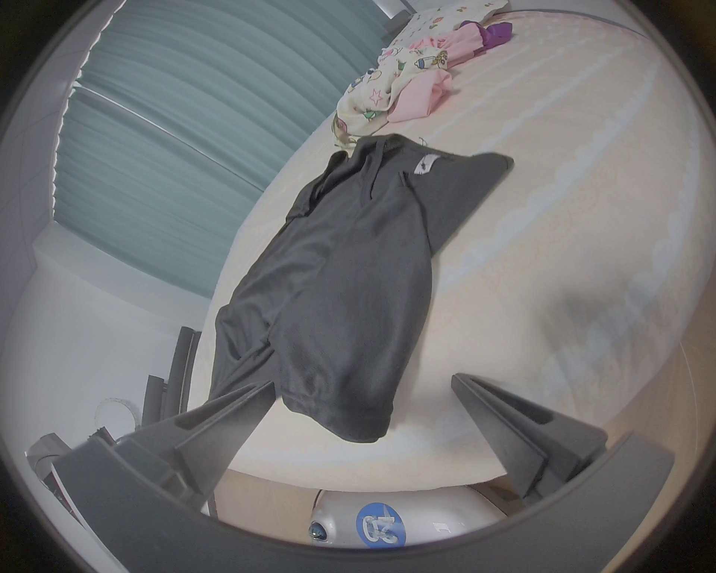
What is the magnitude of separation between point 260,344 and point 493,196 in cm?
28.6

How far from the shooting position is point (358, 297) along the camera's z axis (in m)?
0.137

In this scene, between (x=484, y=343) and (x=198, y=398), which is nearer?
(x=484, y=343)

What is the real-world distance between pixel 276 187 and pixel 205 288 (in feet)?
6.810

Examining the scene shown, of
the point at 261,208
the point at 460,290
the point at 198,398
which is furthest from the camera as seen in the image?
the point at 261,208

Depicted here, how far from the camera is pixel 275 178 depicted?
1.027m

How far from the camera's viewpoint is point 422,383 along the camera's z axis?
0.097 meters

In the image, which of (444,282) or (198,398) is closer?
(444,282)

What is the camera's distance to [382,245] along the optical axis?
0.146 metres

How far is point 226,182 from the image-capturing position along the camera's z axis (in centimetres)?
130.6

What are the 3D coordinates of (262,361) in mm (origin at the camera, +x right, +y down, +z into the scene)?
(-121, 94, 221)

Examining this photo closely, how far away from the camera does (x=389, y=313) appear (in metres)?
0.119

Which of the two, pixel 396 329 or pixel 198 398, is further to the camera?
pixel 198 398

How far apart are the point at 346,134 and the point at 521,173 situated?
0.307m

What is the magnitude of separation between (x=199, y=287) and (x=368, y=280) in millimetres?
2716

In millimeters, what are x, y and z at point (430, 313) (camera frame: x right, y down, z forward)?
(44, 16, 112)

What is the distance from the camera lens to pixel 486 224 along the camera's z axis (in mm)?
106

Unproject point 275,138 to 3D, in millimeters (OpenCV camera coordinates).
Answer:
(-623, -1131, 1182)

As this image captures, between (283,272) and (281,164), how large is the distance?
5.006ft

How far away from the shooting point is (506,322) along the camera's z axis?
0.079 m

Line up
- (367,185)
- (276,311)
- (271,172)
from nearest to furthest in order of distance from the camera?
(367,185), (276,311), (271,172)

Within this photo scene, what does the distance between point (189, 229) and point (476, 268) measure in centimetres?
226.4

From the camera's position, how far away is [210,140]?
3.339ft
